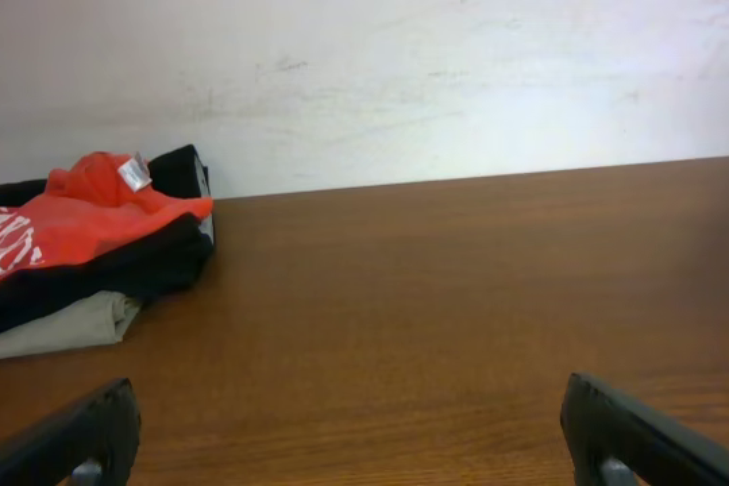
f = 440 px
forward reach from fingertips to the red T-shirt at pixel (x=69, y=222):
30 centimeters
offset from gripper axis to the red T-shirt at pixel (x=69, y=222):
left 27 centimeters and down 9 centimeters
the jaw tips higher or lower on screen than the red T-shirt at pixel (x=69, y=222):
lower
